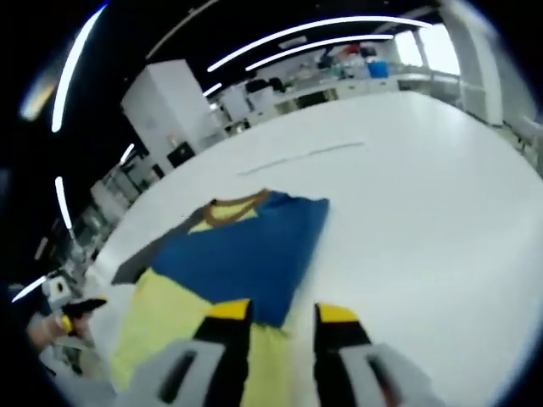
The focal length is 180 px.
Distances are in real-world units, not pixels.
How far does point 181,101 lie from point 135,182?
11.796 feet

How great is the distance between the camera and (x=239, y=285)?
0.17 meters

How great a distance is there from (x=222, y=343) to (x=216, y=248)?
7.25 inches

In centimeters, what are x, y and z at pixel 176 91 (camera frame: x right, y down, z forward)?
(-164.0, -204.4, 193.8)

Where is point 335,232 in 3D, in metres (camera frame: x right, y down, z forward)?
(0.058, 0.014, 0.179)

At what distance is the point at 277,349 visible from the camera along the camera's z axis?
11.3cm

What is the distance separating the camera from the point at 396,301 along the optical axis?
0.10 meters

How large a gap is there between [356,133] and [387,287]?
1.115 feet

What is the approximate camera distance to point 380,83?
1.36 meters

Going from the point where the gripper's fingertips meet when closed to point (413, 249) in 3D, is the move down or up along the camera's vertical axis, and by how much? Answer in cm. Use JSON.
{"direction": "up", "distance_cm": 2.9}

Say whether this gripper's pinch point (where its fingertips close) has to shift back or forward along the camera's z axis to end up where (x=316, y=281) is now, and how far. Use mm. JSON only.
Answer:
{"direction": "forward", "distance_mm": 21}

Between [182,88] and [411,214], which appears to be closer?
[411,214]

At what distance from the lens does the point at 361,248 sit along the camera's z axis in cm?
15.3

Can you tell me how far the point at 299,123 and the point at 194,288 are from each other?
1.935ft

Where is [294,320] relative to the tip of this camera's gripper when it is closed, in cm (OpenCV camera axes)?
(0.1, 2.7, 0.1)

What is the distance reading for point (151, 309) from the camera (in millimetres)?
197

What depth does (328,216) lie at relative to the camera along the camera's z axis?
0.655 feet

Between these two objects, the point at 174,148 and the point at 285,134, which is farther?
the point at 174,148

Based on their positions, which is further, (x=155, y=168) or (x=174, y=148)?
(x=155, y=168)

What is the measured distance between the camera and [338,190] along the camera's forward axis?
0.23 meters

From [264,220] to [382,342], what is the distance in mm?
193

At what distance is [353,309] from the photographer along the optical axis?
11.7 centimetres

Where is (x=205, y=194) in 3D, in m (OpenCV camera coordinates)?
(-0.187, -0.064, 0.421)

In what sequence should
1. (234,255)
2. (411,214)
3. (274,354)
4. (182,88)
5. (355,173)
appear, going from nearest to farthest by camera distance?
(274,354), (411,214), (234,255), (355,173), (182,88)

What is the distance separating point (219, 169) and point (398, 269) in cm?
54.8

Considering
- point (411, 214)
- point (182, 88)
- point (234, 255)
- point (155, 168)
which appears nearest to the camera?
point (411, 214)

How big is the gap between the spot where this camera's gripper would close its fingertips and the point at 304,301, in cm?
2.1
